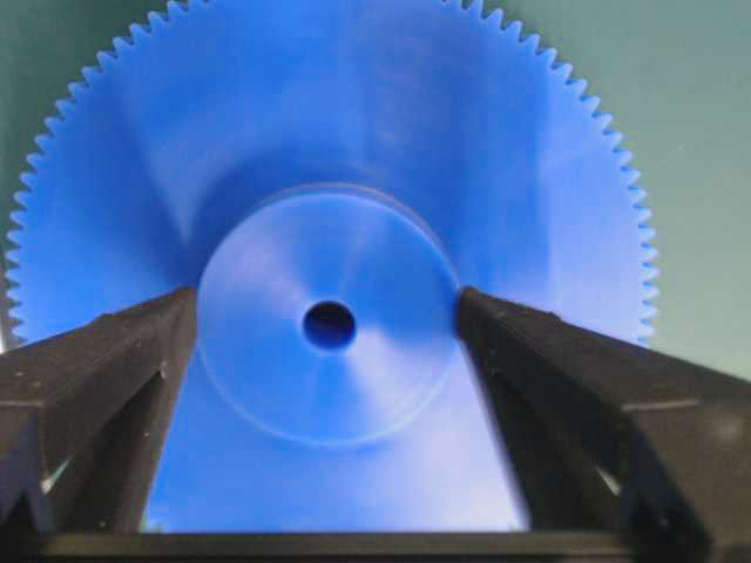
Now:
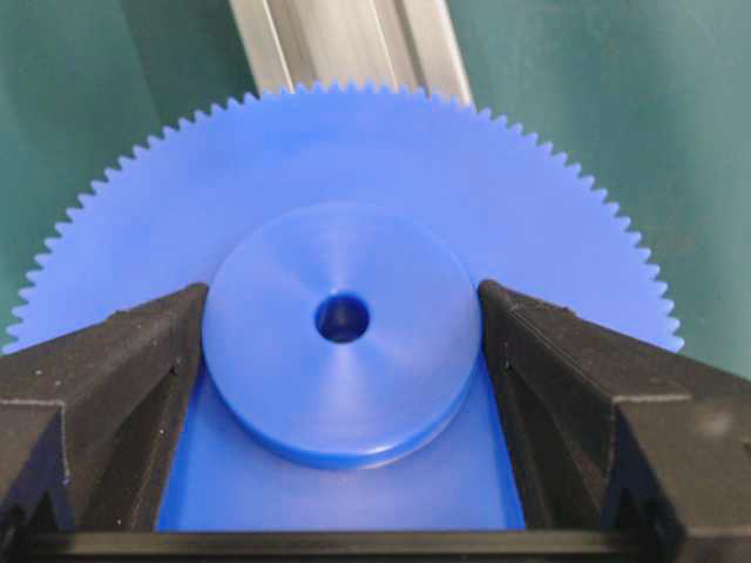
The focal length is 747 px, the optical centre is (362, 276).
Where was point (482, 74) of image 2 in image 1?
out of view
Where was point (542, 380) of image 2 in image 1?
on the gripper
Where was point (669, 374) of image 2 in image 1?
on the gripper
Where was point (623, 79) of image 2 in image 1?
out of view
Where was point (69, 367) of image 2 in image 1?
on the gripper
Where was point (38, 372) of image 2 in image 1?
on the gripper
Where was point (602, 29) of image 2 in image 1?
out of view
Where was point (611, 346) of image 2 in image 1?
on the gripper
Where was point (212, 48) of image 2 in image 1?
out of view
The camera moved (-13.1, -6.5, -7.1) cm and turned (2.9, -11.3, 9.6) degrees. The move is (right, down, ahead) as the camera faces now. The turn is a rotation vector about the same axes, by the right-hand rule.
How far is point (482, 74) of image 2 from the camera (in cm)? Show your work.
Same point in image 1: out of view, so can't triangulate
Estimated depth ≈ 22.5 cm
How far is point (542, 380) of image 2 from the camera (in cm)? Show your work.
Same point in image 1: it moves with the camera, so can't triangulate
Estimated depth ≈ 11.5 cm
